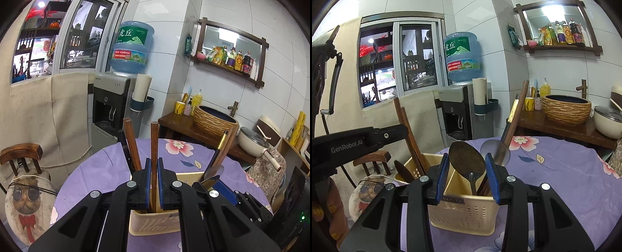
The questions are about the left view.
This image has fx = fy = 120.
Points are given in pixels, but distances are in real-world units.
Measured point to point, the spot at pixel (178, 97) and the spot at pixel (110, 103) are 0.642 m apart.
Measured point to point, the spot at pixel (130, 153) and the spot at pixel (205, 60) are 1.103 m apart.
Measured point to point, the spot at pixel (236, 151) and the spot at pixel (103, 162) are 0.766 m apart.
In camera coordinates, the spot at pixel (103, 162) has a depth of 0.356 m.
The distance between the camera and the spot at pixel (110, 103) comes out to 0.740 m.
